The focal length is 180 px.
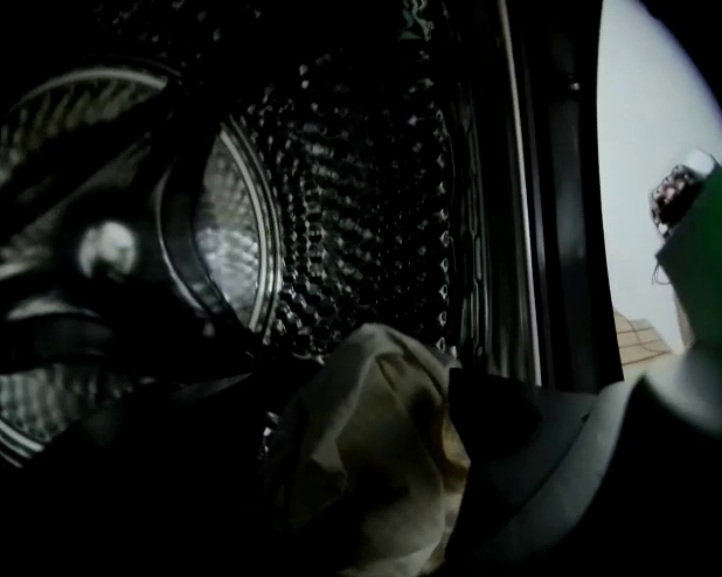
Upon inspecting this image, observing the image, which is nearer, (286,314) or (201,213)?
(201,213)

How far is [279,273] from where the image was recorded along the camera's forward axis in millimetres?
307

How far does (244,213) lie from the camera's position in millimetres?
248

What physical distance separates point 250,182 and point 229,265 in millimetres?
144

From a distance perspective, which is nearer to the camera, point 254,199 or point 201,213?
point 201,213

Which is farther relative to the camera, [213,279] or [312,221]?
[312,221]

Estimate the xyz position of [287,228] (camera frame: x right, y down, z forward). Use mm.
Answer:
(-130, -108, 292)

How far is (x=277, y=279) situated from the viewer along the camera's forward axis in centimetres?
30.5

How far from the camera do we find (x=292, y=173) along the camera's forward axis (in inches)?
9.59

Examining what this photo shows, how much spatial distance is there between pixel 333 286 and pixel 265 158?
0.795ft

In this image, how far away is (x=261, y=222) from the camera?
27.3 centimetres

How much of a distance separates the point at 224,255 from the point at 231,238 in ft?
0.097

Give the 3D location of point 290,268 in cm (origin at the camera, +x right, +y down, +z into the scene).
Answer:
(-12.6, -3.7, 30.1)

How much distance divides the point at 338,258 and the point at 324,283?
45mm

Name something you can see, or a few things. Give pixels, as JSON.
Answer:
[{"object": "drum", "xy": [356, 213]}]

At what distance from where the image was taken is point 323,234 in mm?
272

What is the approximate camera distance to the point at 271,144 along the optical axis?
210mm

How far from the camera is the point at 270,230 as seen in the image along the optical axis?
0.288 metres
